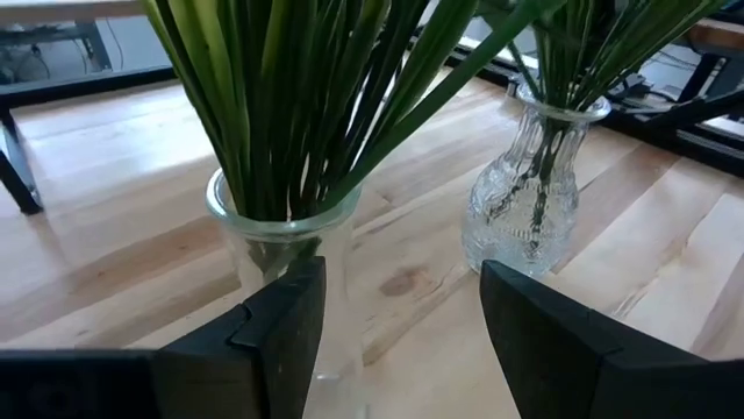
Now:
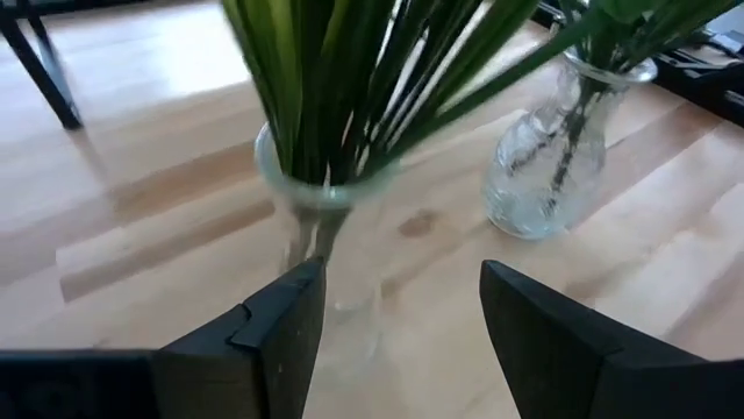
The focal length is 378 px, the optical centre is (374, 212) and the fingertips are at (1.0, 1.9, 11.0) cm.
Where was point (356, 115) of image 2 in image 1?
[311, 157]
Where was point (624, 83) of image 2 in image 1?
[584, 120]
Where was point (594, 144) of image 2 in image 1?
[566, 182]
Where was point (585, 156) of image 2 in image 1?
[559, 194]
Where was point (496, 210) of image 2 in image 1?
[478, 258]
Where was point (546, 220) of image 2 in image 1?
[531, 263]
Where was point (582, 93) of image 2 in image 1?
[546, 134]
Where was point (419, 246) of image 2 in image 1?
[401, 304]
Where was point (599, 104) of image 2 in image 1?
[563, 143]
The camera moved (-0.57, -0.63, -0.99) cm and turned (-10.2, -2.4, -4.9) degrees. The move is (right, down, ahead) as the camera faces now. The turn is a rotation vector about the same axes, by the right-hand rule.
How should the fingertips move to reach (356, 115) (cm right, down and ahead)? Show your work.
In image 1: (311, 157)
Lens distortion: small
With the camera's turn undone = (311, 157) rotated by (10.2, 2.4, 4.9) degrees = (333, 81)
Shift in y = 81 − 115 = -34 px
Pixels from centre = 81 − 212 = -131 px
Depth = (focal length × move down − pixels from centre × move ahead) ÷ shift = (378 × (-0.63) − (-131) × (-0.99)) ÷ (-34) = (-238.14 − 129.69) ÷ (-34) = -367.83 ÷ (-34) = 10.8 cm
Right of the camera = (x − centre x) × depth ÷ focal length = (356 − 374) × 10.8 ÷ 378 = -0.5 cm
Down from the camera = (y − centre y) × depth ÷ focal length = (115 − 212) × 10.8 ÷ 378 = -2.8 cm
Offset = (right, down, depth) − fingertips = (-0.5, -2.8, 10.8) − (1.0, 1.9, 11.0) = (-1.5, -4.7, -0.2) cm
Between the fingers? no
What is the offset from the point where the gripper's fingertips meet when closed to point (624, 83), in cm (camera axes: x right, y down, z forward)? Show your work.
In image 1: (584, 120)
Lens distortion: small
With the camera's turn undone = (584, 120) rotated by (10.2, 2.4, 4.9) degrees = (629, 62)
Shift in y = 62 − 83 = -21 px
Pixels from centre = 62 − 212 = -150 px
Depth = (focal length × move down − pixels from centre × move ahead) ÷ shift = (378 × (-0.63) − (-150) × (-0.99)) ÷ (-21) = (-238.14 − 148.5) ÷ (-21) = -386.64 ÷ (-21) = 18.4 cm
Right of the camera ≈ 12.4 cm
Down from the camera ≈ -6.4 cm
Offset = (right, down, depth) − fingertips = (12.4, -6.4, 18.4) − (1.0, 1.9, 11.0) = (11.4, -8.3, 7.4) cm
Between the fingers? no
